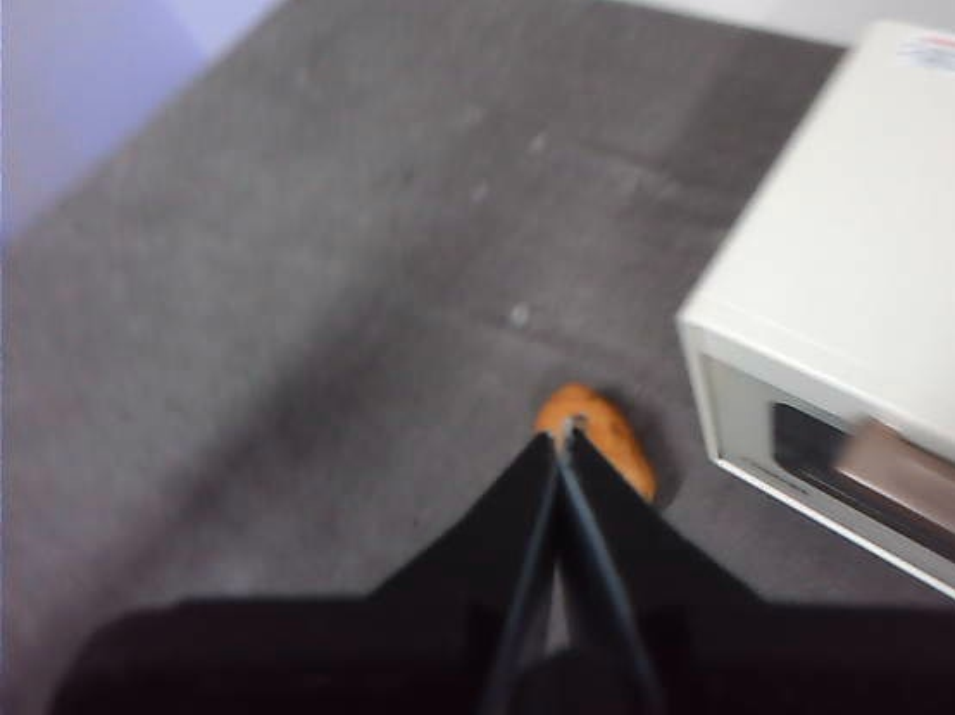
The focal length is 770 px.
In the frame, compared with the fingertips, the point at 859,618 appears lower.
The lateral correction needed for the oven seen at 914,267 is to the right.
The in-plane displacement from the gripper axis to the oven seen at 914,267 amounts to 144 millimetres right and 32 millimetres down.
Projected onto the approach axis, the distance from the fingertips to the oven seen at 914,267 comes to 188 millimetres.
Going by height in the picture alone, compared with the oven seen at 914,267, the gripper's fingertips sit lower.
